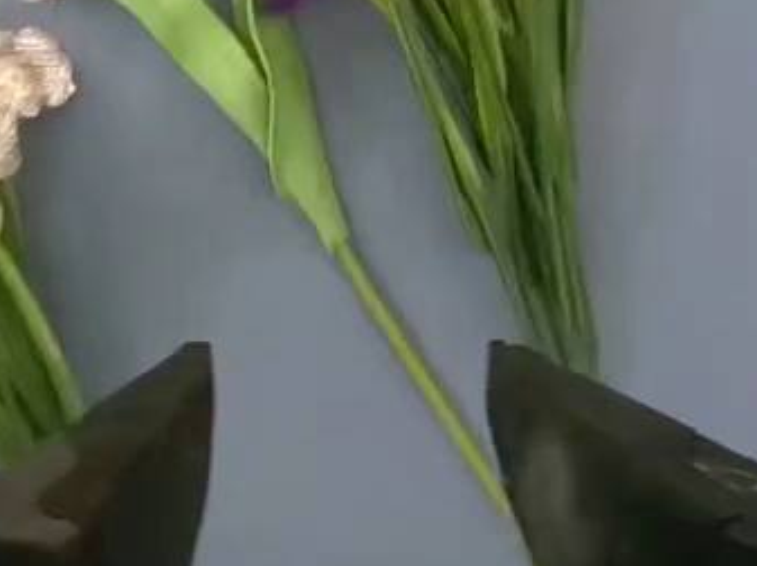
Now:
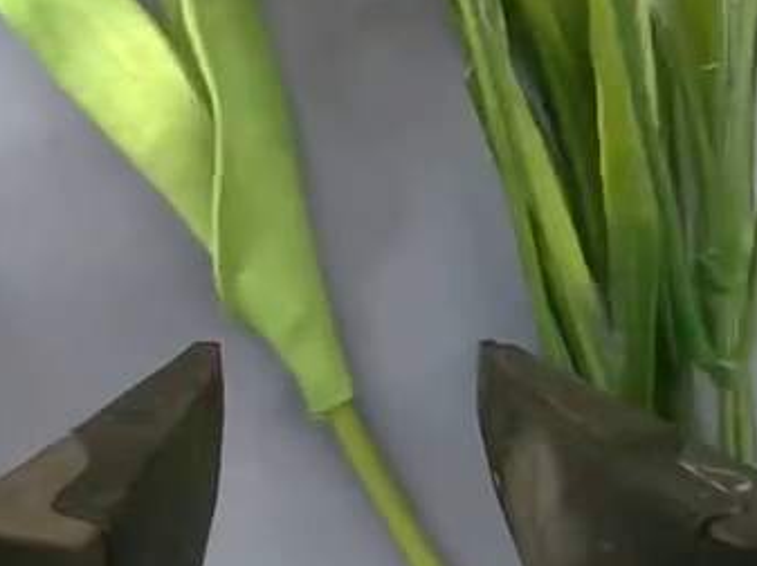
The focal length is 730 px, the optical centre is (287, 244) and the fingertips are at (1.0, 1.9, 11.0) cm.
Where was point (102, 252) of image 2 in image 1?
[205, 162]
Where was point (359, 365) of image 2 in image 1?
[351, 216]
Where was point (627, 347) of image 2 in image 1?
[501, 204]
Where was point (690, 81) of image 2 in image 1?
[524, 64]
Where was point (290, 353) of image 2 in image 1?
[312, 213]
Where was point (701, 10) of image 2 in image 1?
[524, 27]
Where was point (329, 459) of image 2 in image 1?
[335, 271]
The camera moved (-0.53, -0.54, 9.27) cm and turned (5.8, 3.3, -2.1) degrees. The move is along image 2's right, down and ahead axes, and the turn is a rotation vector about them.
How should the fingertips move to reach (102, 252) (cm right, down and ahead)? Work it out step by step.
Same point in image 1: (205, 162)
Lens distortion: small
Corrected for the turn = (205, 162) rotated by (-5.8, -3.3, 2.1) degrees = (164, 232)
Shift in x = 164 - 102 = 62 px
Pixels from centre = 164 - 287 = -123 px
Depth = (focal length * move right - pixels from centre * move ahead) / shift = (730 * (-0.53) - (-123) * 9.27) / 62 = (-386.9 - (-1140.21)) / 62 = 753.31 / 62 = 12.2 cm
Right of the camera = (x - centre x) * depth / focal length = (102 - 287) * 12.2 / 730 = -3.1 cm
Down from the camera = (y - centre y) * depth / focal length = (252 - 244) * 12.2 / 730 = 0.1 cm
Offset = (right, down, depth) - fingertips = (-3.1, 0.1, 12.2) - (1.0, 1.9, 11.0) = (-4.1, -1.8, 1.2) cm
Would closing now pinch that exact spot? no
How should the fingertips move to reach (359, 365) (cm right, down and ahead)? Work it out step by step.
Same point in image 1: (351, 216)
Lens distortion: small
Corrected for the turn = (351, 216) rotated by (-5.8, -3.3, 2.1) degrees = (308, 292)
Shift in y = 292 - 365 = -73 px
Pixels from centre = 292 - 244 = 48 px
Depth = (focal length * move down - pixels from centre * move ahead) / shift = (730 * (-0.54) - 48 * 9.27) / (-73) = (-394.2 - 444.96) / (-73) = -839.16 / (-73) = 11.5 cm
Right of the camera = (x - centre x) * depth / focal length = (359 - 287) * 11.5 / 730 = 1.1 cm
Down from the camera = (y - centre y) * depth / focal length = (365 - 244) * 11.5 / 730 = 1.9 cm
Offset = (right, down, depth) - fingertips = (1.1, 1.9, 11.5) - (1.0, 1.9, 11.0) = (0.1, 0.0, 0.5) cm
Would closing now pinch that exact spot? maybe
